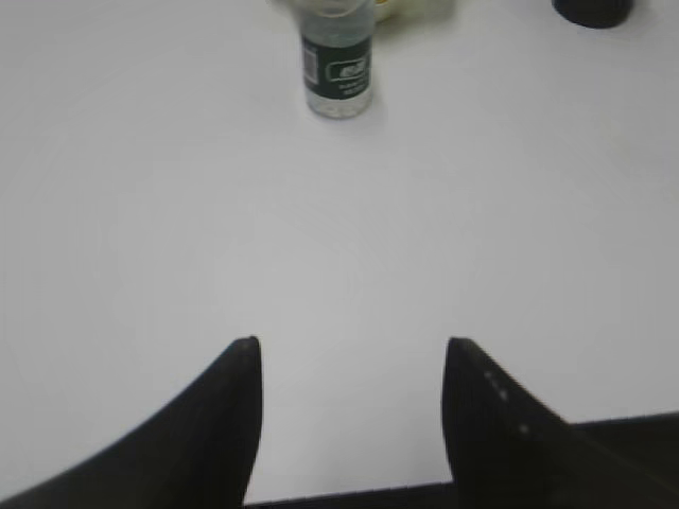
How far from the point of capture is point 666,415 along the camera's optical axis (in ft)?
1.074

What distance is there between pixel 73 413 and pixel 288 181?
21.8 centimetres

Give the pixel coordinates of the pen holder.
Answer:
(592, 12)

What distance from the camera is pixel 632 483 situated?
6.6cm

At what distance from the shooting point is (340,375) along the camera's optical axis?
0.336m

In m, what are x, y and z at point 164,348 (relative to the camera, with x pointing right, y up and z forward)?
(-0.115, -0.074, 0.346)

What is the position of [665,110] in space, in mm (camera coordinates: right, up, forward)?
(287, 110, 463)

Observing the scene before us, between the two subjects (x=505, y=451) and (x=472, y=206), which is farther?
(x=472, y=206)

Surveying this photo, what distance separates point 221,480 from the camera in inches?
3.48

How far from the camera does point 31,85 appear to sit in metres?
0.477

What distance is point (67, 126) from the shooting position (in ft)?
1.478

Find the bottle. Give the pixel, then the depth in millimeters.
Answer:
(336, 64), 405 millimeters

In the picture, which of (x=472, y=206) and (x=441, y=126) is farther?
(x=441, y=126)

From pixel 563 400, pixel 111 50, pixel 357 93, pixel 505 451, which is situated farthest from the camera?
pixel 111 50

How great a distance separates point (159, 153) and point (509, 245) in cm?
29.0

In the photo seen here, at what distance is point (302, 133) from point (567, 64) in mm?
260

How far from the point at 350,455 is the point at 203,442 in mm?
255

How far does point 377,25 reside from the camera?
52.6 cm

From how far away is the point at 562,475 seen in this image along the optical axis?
0.067 metres
